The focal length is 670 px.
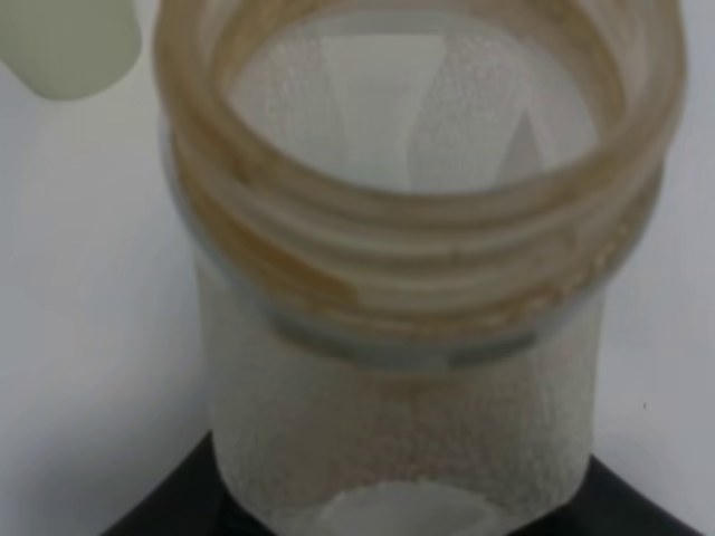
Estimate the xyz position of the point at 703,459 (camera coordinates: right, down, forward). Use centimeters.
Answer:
(8.3, 4.4, 16.1)

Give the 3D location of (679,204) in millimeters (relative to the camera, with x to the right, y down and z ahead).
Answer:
(97, -20, 202)

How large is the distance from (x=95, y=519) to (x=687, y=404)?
0.506 ft

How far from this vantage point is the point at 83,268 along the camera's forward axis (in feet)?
0.743

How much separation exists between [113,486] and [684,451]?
0.146m

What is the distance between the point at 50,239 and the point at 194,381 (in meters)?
0.082

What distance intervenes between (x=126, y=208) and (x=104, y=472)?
9.5 cm

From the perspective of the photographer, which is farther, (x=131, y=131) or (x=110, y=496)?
(x=131, y=131)

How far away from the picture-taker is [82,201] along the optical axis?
242mm

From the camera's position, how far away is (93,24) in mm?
250

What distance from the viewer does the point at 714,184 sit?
0.670ft

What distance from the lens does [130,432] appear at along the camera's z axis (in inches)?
7.50

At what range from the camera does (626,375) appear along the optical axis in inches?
6.90

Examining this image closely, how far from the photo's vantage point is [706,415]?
167 mm

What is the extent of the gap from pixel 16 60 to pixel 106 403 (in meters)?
0.140

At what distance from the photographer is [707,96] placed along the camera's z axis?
22.4 centimetres

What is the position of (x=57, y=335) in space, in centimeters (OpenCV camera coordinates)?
(-9.3, 2.0, 21.3)

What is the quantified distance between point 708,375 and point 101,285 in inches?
7.11

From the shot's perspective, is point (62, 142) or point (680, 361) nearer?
point (680, 361)

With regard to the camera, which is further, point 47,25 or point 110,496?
point 47,25

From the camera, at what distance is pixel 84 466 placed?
0.613 feet
